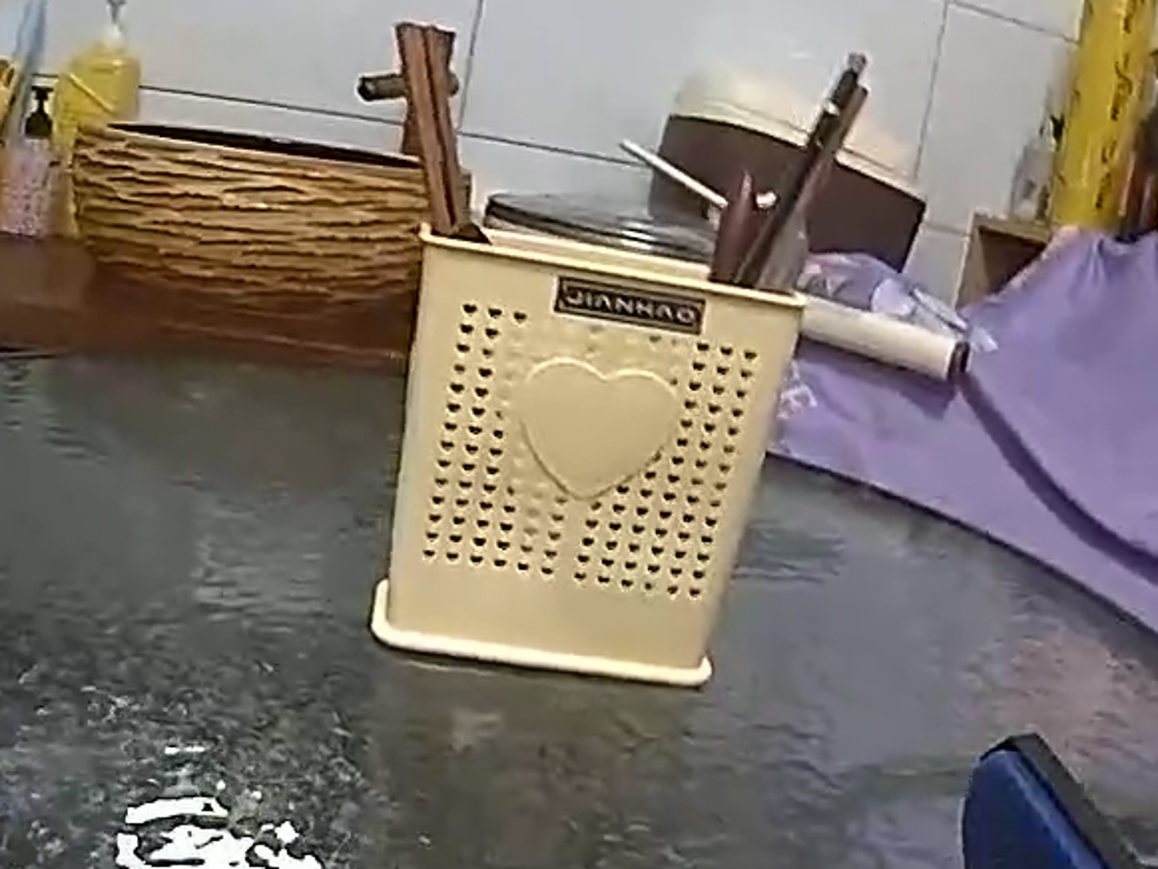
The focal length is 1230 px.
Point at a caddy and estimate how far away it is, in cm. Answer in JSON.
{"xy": [580, 509], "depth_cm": 44.7}
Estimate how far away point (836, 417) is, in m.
1.028
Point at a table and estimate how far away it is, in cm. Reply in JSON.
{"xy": [82, 579], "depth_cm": 46.8}
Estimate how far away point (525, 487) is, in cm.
44.5
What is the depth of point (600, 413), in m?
0.436
